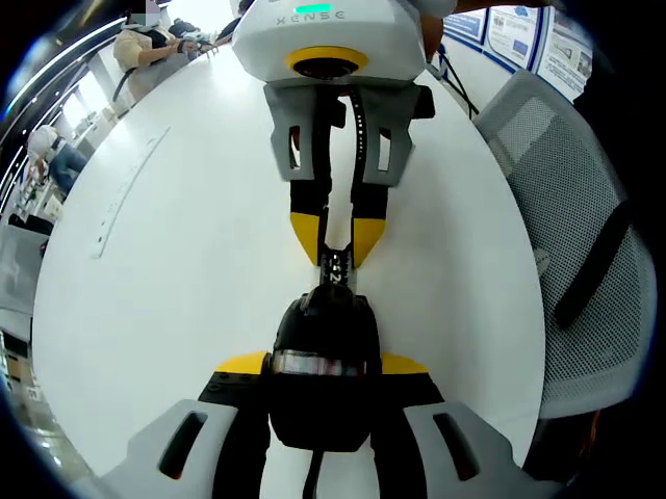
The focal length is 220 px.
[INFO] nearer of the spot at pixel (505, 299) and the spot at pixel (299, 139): the spot at pixel (299, 139)
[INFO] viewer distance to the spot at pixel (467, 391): 12.8 cm
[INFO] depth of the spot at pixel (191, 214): 21.4 cm
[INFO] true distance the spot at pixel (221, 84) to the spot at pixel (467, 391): 72.8 cm
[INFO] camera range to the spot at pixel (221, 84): 39.6 cm
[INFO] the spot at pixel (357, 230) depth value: 14.5 cm
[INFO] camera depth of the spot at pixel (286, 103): 10.7 cm
